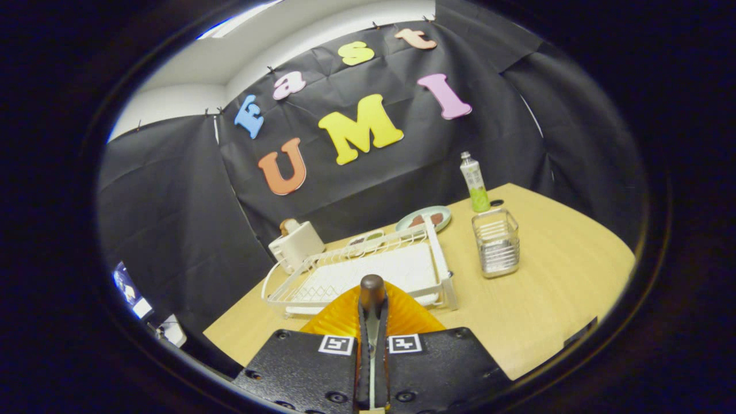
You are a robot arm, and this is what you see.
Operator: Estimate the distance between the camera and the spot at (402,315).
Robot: 9.2 cm
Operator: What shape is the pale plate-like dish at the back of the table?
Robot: Round
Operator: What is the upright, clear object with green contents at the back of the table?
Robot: It is a bottle partly filled with green liquid.
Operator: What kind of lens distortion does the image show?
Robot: Fisheye distortion with dark corners
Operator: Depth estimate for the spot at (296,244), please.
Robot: 62.6 cm
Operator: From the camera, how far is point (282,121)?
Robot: 81.0 cm
